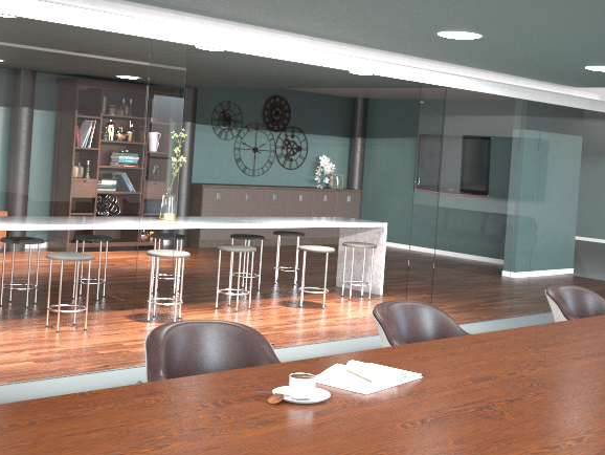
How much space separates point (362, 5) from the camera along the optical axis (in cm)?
433

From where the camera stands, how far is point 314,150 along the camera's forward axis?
13889mm

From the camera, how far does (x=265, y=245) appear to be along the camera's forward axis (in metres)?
12.9

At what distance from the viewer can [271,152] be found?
525 inches

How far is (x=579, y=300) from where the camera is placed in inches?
177

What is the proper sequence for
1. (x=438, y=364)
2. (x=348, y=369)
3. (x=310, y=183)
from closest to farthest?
(x=348, y=369) → (x=438, y=364) → (x=310, y=183)

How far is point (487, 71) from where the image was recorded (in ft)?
22.7

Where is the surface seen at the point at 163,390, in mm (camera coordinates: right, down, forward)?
(-342, 402, 2364)

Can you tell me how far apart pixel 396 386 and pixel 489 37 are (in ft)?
9.95

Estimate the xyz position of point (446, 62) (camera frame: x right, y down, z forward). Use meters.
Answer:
(1.02, -1.17, 6.51)

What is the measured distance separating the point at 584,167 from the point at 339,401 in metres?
6.36

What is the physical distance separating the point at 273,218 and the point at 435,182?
7.17ft

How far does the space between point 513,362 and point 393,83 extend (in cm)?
603

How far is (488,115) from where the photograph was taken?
7.12m

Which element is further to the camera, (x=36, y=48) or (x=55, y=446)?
(x=36, y=48)

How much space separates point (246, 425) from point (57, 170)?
295 cm

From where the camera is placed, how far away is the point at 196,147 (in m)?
12.4

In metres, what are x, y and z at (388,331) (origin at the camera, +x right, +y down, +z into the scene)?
(0.32, 0.38, 3.43)

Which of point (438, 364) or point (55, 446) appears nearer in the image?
point (55, 446)

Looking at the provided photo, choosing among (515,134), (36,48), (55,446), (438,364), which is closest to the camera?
(55,446)

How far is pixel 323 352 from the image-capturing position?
6139 millimetres

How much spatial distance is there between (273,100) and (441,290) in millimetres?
6876

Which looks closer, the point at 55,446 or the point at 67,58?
the point at 55,446
